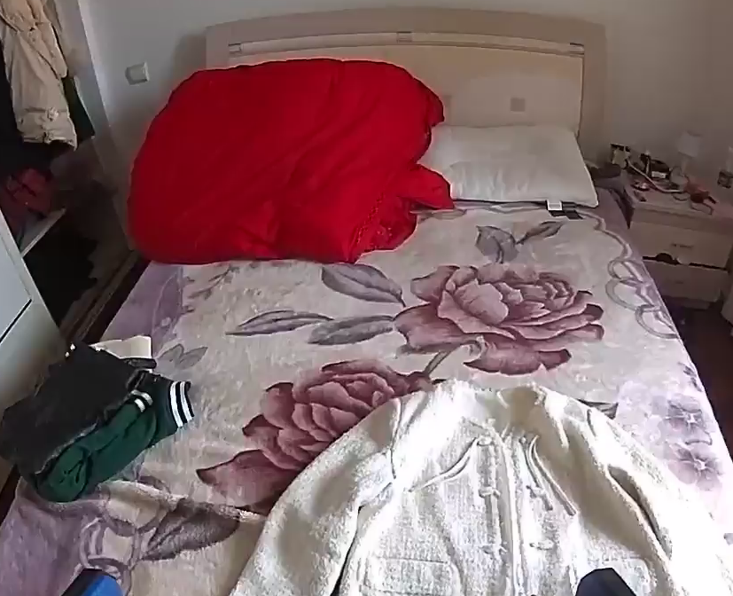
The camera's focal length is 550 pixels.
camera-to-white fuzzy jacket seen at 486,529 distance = 0.74 metres
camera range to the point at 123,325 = 1.26 metres
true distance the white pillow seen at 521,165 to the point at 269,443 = 1.19 metres
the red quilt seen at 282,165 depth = 1.43 metres
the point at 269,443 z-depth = 0.93 metres
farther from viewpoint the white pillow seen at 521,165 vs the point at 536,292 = the white pillow seen at 521,165
